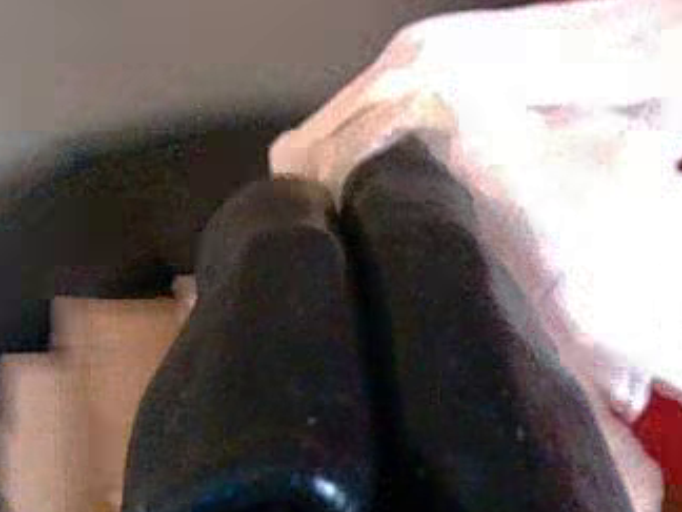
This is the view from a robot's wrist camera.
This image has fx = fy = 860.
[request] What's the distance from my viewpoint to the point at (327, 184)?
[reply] Looks like 8.9 cm.
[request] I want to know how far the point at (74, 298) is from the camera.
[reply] I'd say 42.9 cm.
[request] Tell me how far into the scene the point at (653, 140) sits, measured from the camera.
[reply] It's 10.1 cm away.
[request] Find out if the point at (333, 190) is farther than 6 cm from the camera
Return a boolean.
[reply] true
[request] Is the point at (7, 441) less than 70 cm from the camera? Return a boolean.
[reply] true
